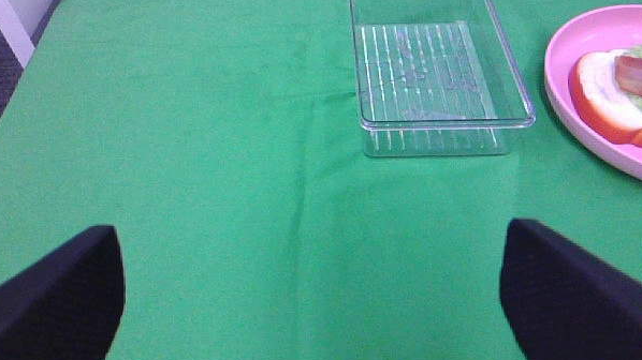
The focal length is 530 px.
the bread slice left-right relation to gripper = right
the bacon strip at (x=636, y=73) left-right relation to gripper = right
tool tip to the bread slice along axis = 314 mm
